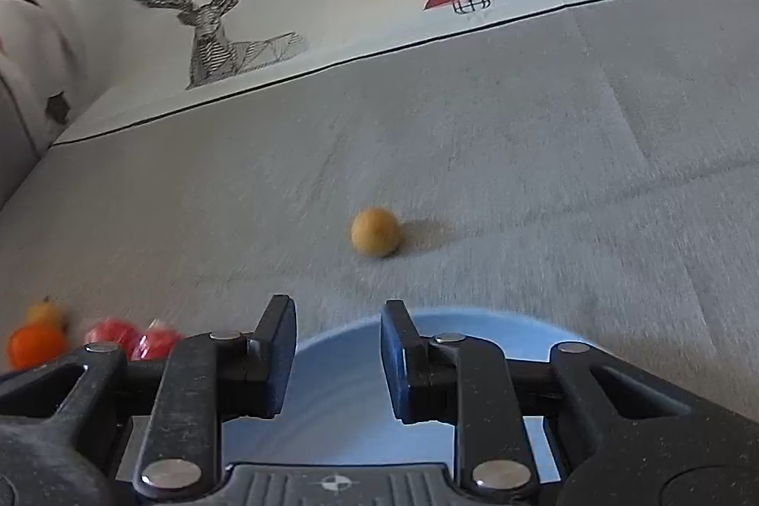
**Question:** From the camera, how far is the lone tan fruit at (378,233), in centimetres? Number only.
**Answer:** 28.1

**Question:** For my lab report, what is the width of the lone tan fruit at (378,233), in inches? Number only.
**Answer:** 1.1

